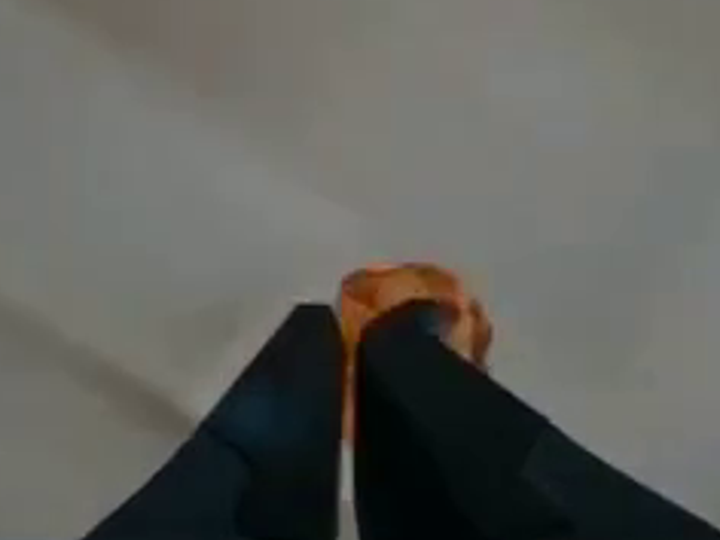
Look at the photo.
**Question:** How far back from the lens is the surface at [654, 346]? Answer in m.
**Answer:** 0.187 m

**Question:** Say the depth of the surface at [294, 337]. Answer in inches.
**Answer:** 3.8 in

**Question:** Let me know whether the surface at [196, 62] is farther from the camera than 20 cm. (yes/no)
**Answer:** No

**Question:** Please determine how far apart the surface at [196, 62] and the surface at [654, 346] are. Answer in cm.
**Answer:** 9.8 cm

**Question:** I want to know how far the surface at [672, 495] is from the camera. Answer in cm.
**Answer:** 20.6 cm

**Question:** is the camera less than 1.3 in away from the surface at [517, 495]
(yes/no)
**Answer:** No

